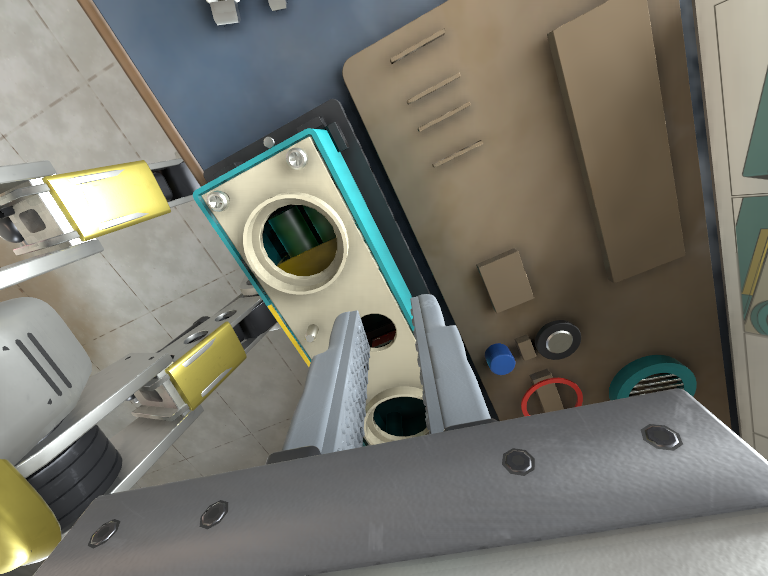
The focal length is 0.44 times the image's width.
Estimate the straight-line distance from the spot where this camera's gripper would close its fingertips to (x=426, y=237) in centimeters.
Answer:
8.8

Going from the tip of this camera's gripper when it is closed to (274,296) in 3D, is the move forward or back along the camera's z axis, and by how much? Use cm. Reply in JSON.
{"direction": "forward", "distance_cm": 3.3}

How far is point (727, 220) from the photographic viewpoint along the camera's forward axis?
0.700 feet

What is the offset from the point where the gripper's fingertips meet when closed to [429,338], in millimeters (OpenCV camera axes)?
(12, 1, -39)

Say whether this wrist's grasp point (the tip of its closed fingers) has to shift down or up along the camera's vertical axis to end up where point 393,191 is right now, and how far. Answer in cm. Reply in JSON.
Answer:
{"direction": "up", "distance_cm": 7.4}

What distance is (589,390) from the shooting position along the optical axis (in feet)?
0.884

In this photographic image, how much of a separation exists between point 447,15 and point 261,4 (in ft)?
0.311

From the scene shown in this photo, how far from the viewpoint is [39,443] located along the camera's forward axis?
33.0 cm

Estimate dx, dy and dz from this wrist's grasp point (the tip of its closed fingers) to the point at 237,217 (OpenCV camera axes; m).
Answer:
(-0.072, -0.049, 0.017)

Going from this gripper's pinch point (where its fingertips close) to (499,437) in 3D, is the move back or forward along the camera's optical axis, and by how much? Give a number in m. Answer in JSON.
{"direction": "back", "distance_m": 0.093}

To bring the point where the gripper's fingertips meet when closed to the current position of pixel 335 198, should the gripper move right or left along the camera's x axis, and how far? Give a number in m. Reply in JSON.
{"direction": "left", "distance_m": 0.025}

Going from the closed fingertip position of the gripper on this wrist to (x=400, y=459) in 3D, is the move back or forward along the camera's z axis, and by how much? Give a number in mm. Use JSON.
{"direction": "back", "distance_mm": 92}

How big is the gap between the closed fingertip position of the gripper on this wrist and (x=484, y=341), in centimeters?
12.4

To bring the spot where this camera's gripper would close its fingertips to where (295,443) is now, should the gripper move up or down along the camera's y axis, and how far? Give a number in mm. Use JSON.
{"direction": "down", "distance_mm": 23}

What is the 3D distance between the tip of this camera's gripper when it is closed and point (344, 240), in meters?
0.045

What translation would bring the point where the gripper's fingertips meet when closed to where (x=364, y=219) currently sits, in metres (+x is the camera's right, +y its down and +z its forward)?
(-0.012, -0.050, 0.029)

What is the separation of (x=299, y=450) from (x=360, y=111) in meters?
0.176

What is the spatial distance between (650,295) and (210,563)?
27.9cm

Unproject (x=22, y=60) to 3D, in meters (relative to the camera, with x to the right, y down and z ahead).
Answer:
(-0.948, -0.597, 0.924)

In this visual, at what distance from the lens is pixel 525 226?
0.720 ft
